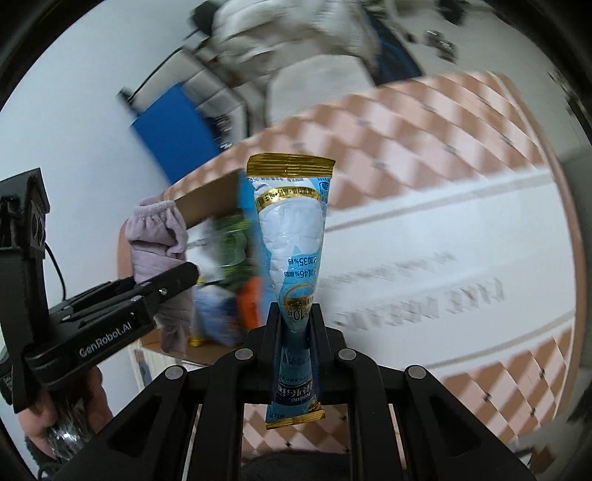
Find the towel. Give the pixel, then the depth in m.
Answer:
(155, 237), 0.153 m

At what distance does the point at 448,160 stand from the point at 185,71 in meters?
0.988

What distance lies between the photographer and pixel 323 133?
34.2 cm

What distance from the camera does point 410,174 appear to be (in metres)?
0.279

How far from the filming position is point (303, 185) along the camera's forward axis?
0.299ft

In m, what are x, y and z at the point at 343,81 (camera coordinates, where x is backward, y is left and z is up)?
(-0.658, -0.179, 0.624)

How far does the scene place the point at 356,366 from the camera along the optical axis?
0.063 meters

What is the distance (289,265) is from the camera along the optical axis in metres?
0.091

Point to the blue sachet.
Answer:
(292, 237)

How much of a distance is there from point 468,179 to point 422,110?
0.134m

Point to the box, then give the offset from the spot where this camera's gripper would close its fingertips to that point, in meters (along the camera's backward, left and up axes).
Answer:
(207, 204), offset (-0.238, 0.152, 0.117)

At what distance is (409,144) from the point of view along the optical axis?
0.281 metres

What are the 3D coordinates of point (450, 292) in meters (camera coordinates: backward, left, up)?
(-0.244, -0.203, -0.054)

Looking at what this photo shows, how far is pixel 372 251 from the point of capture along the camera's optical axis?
0.974ft

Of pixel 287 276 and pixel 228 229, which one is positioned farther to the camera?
pixel 228 229

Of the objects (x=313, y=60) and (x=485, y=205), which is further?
(x=313, y=60)

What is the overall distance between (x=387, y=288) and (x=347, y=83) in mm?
757

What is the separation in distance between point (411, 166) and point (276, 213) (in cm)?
27.7

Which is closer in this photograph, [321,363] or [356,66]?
[321,363]

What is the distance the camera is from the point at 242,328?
1.126 ft
